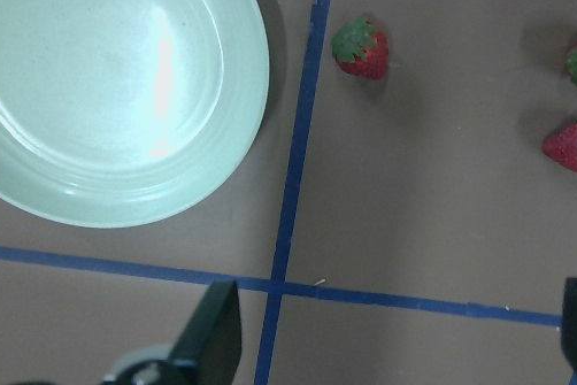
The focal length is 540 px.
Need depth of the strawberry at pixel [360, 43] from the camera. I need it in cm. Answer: 29.5
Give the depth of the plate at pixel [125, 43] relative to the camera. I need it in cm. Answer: 30.8
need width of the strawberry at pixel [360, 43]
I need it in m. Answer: 0.031
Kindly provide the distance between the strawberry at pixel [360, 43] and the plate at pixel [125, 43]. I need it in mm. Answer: 135
